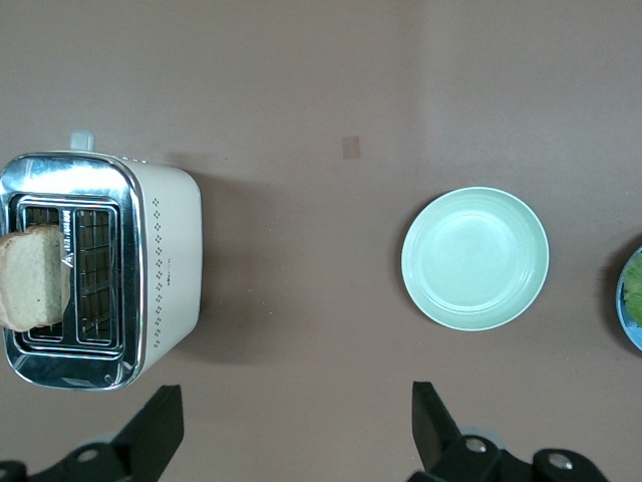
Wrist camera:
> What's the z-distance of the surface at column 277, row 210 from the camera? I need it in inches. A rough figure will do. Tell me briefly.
The camera sees the surface at column 277, row 210 at a depth of 22 in.
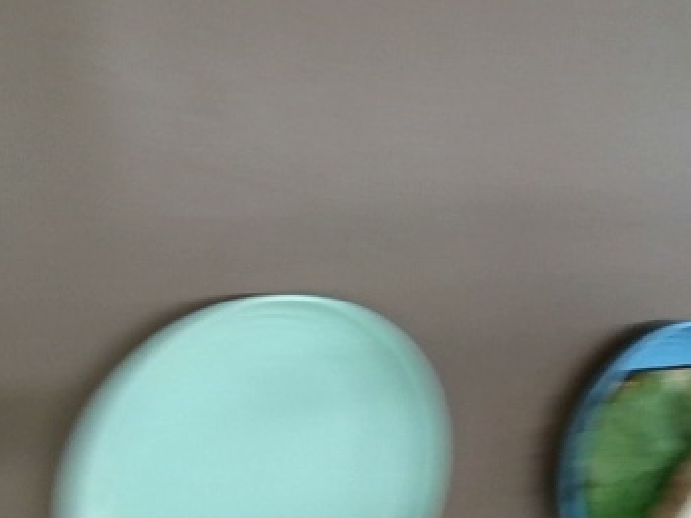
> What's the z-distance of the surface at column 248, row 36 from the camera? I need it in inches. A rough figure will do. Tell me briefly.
The camera sees the surface at column 248, row 36 at a depth of 15 in.
